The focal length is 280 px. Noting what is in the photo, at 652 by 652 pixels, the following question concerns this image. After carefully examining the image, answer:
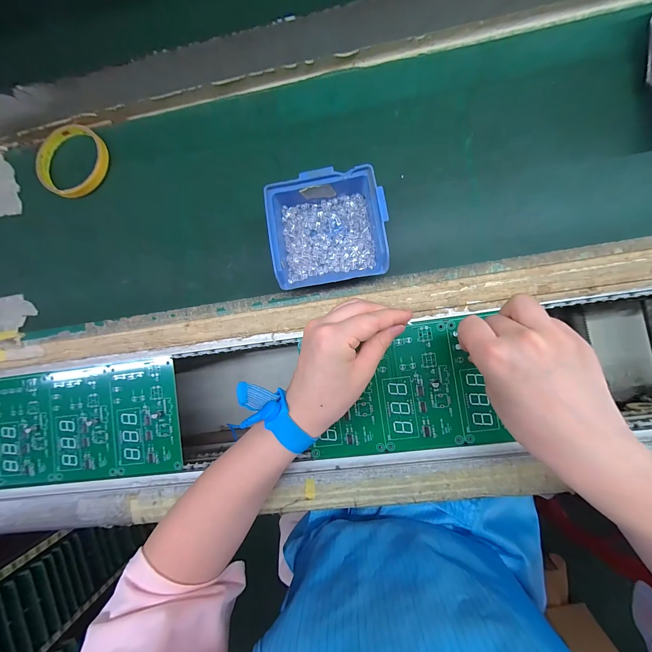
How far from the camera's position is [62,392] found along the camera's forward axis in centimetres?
33.3

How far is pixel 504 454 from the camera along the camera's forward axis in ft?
0.87

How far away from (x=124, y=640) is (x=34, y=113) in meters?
0.50

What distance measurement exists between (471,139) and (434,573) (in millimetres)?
411

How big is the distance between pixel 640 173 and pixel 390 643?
0.44 metres

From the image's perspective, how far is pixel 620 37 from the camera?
262mm

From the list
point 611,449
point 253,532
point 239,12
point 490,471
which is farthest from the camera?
point 239,12

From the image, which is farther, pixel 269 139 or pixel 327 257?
pixel 269 139

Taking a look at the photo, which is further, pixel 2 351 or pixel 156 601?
pixel 2 351

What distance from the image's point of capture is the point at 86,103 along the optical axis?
307 millimetres

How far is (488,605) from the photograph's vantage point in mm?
212

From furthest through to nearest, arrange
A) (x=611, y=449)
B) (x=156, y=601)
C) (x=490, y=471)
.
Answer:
(x=490, y=471), (x=156, y=601), (x=611, y=449)

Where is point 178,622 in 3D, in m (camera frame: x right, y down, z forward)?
(-0.106, 0.214, 0.204)

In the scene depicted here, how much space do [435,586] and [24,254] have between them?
1.842 ft

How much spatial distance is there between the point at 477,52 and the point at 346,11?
142mm

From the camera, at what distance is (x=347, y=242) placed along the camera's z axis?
0.930ft

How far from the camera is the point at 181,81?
0.30 metres

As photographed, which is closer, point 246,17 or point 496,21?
point 496,21

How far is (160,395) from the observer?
1.039 feet

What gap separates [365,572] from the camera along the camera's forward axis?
0.26 metres

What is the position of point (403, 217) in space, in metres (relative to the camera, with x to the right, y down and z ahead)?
(0.080, -0.112, 0.293)

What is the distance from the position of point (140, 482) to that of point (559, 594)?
3.850 ft

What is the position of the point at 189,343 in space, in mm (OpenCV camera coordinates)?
(-148, 19, 306)
